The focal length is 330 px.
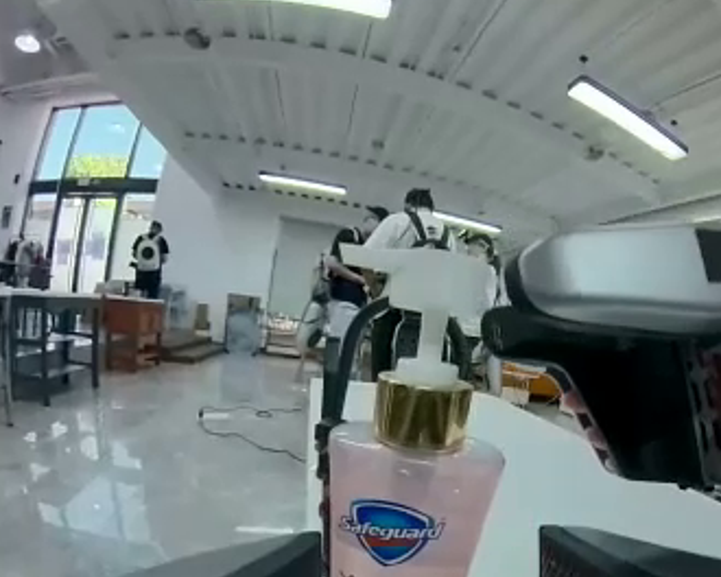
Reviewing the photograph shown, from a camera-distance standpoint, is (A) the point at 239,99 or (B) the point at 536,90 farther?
(A) the point at 239,99

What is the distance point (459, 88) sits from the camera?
2.596 m

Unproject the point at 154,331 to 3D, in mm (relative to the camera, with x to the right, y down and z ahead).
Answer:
(-2380, 390, 3638)

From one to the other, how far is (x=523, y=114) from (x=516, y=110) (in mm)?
70

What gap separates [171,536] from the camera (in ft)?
2.983

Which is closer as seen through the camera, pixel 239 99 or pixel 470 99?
pixel 470 99

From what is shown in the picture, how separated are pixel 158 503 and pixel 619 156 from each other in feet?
14.205

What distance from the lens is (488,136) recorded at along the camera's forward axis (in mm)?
3211

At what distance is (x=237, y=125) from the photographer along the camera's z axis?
3.905m

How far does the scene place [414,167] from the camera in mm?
4244

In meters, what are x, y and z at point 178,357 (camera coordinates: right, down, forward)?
(-2.286, 0.758, 3.946)

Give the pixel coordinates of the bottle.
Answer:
(407, 569)

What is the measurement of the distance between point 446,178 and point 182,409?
3928 mm

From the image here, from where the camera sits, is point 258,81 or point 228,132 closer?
point 258,81

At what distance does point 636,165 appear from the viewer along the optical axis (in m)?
2.669

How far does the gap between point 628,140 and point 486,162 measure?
159.0 cm

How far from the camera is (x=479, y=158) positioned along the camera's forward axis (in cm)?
365.2

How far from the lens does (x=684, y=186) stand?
248.8cm
